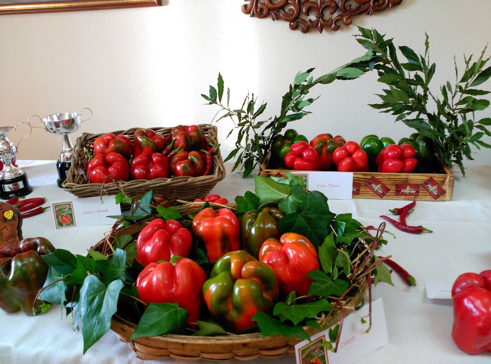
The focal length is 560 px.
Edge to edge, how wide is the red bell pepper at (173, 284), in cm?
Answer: About 10.1 cm.
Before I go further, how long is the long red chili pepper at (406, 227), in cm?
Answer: 11.4 cm end to end.
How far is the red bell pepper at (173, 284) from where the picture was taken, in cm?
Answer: It's about 85.2 cm away.
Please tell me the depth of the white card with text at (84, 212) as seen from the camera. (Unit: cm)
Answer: The camera is 122.7 cm from the white card with text at (84, 212).
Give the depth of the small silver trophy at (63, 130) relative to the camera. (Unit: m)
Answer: I'd estimate 1.443 m.
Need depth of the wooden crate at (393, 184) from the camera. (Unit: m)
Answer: It's 1.305 m away.
